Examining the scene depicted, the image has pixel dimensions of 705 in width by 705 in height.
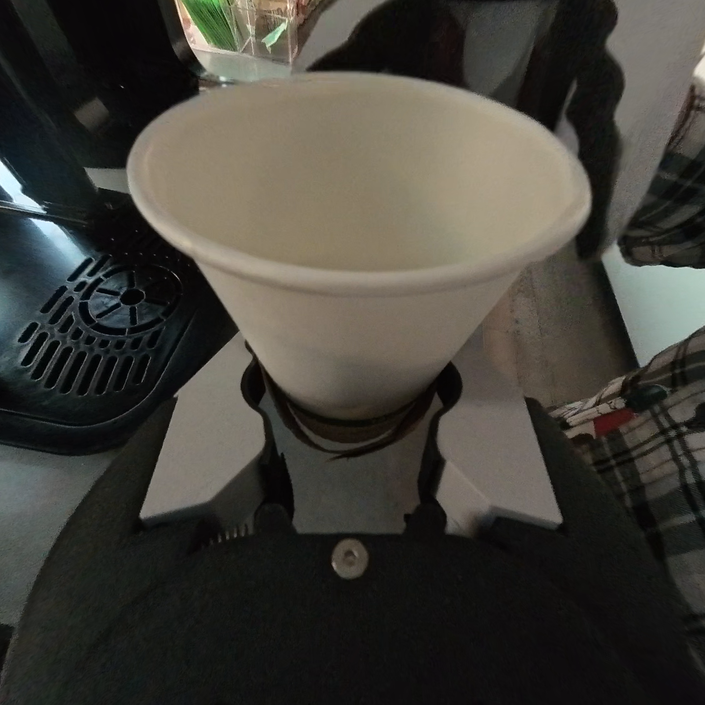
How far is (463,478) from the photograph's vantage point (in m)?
0.065

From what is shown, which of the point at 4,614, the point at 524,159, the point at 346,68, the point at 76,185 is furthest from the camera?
the point at 76,185

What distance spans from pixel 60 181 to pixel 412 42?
24.7 cm

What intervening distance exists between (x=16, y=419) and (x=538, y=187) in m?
0.247

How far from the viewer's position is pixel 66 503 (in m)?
0.156

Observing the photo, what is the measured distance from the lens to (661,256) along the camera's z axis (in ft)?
0.769

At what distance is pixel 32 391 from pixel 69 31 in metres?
0.400

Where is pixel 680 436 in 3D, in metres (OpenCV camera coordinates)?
(0.176, 0.045, 0.159)

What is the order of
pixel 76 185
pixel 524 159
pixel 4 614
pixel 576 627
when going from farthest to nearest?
pixel 76 185 → pixel 4 614 → pixel 524 159 → pixel 576 627

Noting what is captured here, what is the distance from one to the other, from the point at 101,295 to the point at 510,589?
0.258 meters

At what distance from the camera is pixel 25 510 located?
0.503 feet

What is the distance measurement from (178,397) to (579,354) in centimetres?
200.4

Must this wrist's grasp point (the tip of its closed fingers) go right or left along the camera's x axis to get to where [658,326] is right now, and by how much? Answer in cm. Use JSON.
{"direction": "right", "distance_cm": 150.3}

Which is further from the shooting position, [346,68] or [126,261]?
[126,261]

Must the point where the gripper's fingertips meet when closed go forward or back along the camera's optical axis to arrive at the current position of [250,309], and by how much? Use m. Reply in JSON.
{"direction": "back", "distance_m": 0.095}

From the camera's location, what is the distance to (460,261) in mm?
90

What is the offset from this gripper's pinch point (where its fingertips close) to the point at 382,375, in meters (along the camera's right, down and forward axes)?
(0.007, 0.021, -0.080)

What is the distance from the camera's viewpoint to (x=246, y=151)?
8.0cm

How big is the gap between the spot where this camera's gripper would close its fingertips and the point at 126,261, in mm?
184

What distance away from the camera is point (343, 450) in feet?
0.535

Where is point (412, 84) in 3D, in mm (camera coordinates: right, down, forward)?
(17, -73, 81)

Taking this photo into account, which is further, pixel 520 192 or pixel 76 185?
pixel 76 185

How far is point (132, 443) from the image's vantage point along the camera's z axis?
7.4 centimetres

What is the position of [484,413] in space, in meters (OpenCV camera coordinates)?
(0.037, 0.017, 0.082)

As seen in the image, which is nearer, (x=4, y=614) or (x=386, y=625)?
(x=386, y=625)

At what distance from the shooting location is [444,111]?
0.081 metres

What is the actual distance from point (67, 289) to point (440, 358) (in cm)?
25.0
